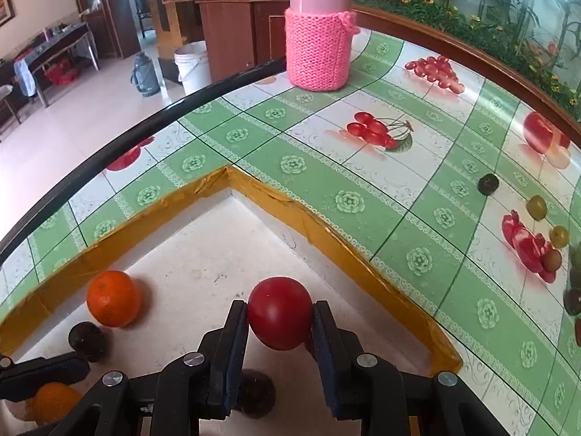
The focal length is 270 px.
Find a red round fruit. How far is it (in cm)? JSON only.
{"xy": [280, 312], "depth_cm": 10.5}
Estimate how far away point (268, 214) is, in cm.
16.9
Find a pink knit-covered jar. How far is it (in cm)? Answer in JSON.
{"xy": [319, 27], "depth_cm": 21.1}
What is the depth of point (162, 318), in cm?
15.1
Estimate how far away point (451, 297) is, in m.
0.153
